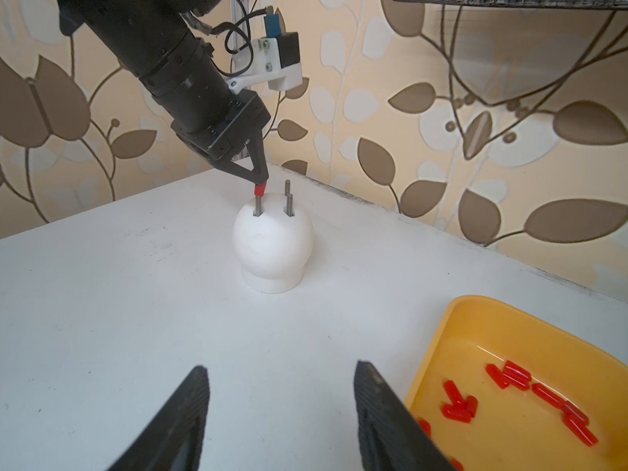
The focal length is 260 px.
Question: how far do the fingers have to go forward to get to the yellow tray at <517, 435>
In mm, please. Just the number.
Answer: 80

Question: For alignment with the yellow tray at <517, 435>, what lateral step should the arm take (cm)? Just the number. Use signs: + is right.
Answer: 22.1

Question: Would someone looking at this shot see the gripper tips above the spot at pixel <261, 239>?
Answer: no

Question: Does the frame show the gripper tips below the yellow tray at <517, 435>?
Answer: no

